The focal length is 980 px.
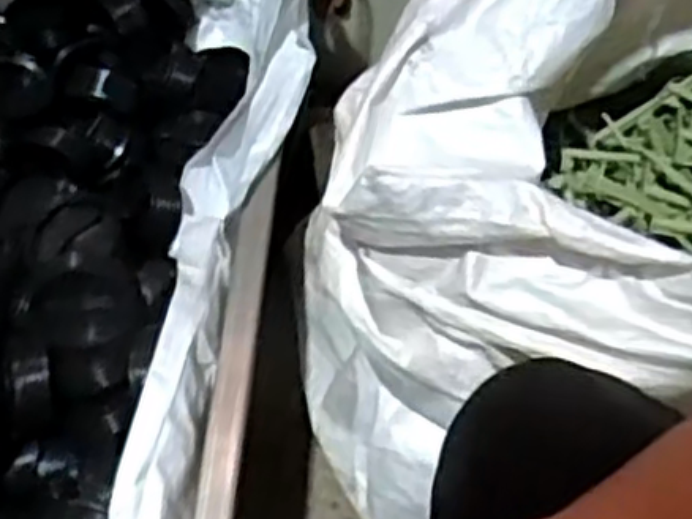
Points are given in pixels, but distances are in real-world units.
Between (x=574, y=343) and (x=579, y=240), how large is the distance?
5.5 centimetres

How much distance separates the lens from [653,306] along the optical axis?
0.52 meters

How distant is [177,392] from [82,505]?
87 mm

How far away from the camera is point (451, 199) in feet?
1.64

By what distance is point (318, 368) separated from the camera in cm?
78.7

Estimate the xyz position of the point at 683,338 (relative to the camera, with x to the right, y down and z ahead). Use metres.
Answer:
(0.171, 0.039, 0.509)

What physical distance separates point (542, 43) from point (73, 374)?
0.38 meters

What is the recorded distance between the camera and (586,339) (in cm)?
51.7

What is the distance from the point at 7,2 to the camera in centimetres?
82.6

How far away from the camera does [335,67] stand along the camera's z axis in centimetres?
95.8

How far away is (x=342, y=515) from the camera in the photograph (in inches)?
31.08

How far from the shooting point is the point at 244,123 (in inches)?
29.32

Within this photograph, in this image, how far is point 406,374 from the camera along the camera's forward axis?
56.9 centimetres

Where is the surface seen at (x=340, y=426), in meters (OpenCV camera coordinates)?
(-0.005, 0.120, 0.730)

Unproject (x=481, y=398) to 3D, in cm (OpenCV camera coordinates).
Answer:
(5.6, 5.7, 42.3)

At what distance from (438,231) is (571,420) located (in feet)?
0.44

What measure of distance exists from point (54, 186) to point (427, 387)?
33.4 centimetres

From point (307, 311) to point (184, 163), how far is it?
0.514 ft
